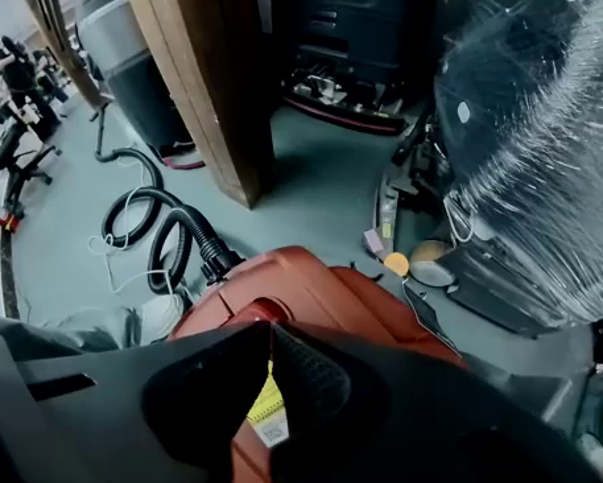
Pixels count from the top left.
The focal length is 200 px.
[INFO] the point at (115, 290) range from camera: 0.53 m.
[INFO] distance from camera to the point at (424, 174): 0.55 m.
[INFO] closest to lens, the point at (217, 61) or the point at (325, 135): The point at (217, 61).
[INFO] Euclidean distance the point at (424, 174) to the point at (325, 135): 0.46 m.
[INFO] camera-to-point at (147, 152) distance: 0.76 m.
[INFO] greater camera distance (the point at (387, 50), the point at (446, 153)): The point at (387, 50).
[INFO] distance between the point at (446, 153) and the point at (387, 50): 0.48 m.
